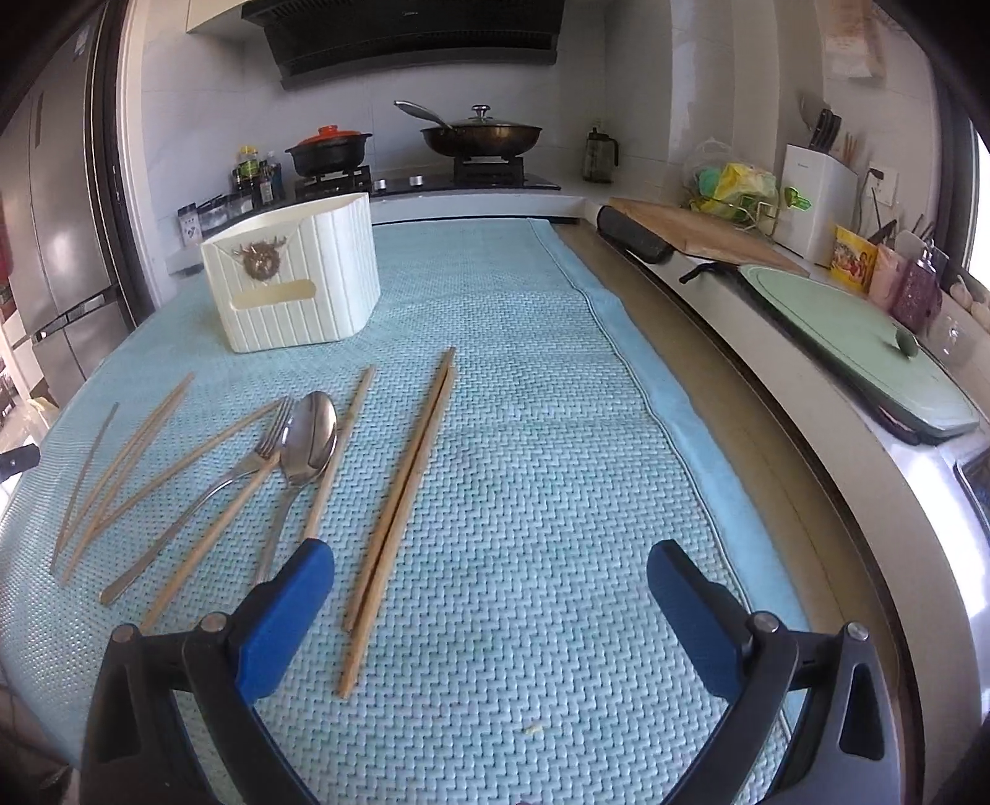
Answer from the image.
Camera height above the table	0.154 m
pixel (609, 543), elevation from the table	0.000 m
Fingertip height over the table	0.039 m
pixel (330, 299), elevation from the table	0.022 m
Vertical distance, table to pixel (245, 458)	0.000 m
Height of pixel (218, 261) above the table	0.078 m
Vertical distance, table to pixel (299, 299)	0.024 m
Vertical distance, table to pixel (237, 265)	0.069 m
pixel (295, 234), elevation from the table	0.087 m
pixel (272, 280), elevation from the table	0.046 m
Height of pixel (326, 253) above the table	0.063 m
